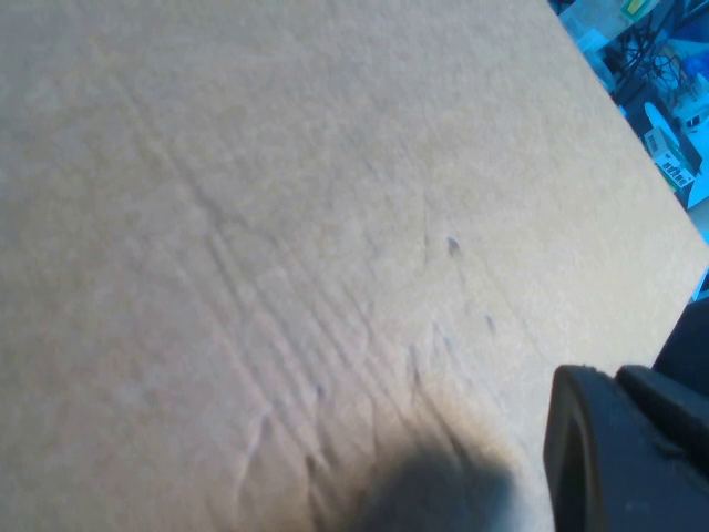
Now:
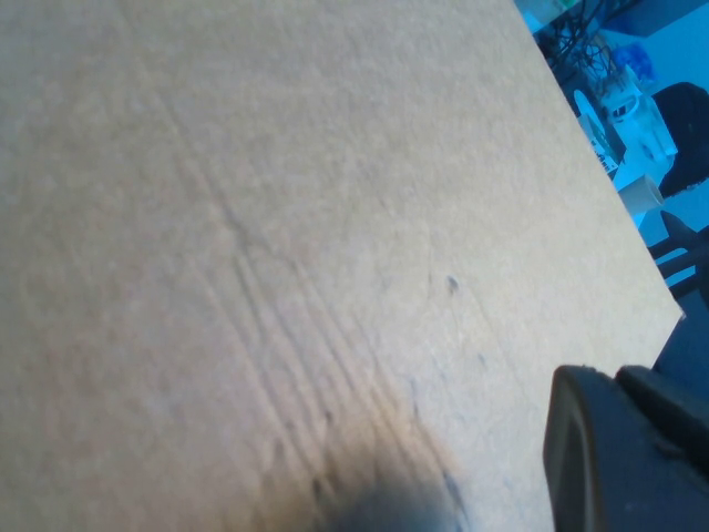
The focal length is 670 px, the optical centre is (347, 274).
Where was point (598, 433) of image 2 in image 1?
on the gripper
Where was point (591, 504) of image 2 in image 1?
on the gripper
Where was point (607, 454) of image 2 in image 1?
on the gripper
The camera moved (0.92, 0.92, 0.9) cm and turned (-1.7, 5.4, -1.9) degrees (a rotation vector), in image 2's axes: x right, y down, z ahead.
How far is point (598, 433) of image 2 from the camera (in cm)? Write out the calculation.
In image 1: it moves with the camera, so can't triangulate
Estimated depth ~ 9.1 cm
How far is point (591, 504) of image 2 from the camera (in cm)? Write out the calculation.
In image 1: it moves with the camera, so can't triangulate
Estimated depth ~ 7.6 cm
